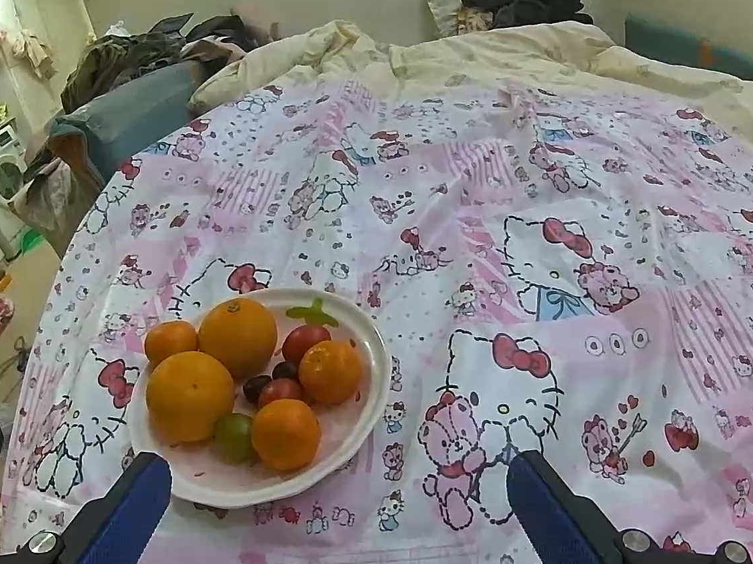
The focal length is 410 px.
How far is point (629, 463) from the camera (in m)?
0.21
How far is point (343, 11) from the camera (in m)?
1.18
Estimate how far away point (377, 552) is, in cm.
20.5
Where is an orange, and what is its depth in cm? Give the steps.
Location: (190, 396)
Edges: (187, 351), (194, 445)
Span in the image = sqrt((194 - 187)^2 + (445 - 351)^2) = 94 px
Real span: about 6.5 cm
Distance = focal length * real span / span in the image = 410 * 6.5 / 94 = 28.4 cm
